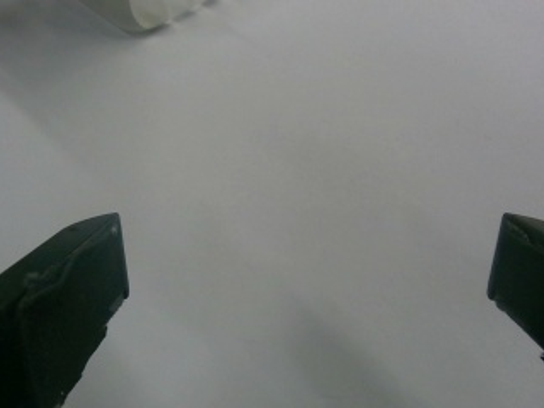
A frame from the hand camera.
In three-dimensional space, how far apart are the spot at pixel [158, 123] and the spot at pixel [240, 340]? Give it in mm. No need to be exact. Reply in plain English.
Roughly 139 millimetres.
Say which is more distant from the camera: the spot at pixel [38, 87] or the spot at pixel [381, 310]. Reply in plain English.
The spot at pixel [38, 87] is the farther one.
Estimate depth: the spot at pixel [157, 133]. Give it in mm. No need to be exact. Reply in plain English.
Roughly 222 millimetres from the viewpoint.
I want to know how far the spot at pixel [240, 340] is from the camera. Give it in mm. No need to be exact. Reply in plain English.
Approximately 159 millimetres.
